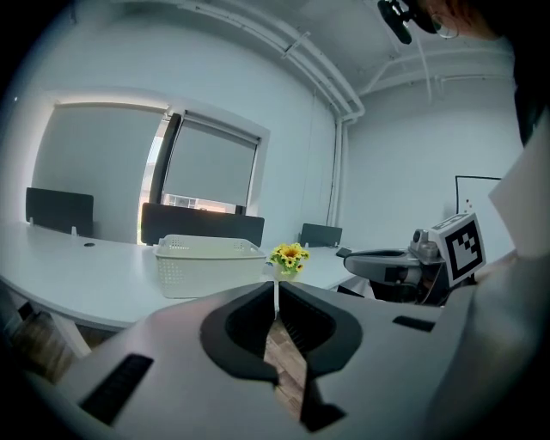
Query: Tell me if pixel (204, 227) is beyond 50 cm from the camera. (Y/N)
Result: Y
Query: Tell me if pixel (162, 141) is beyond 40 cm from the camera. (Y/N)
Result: Y
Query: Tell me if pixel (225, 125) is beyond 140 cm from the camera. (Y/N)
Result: N
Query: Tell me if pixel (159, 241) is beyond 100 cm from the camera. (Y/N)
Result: N
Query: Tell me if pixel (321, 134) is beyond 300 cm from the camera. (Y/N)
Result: N
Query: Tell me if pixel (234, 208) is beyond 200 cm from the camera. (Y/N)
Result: N
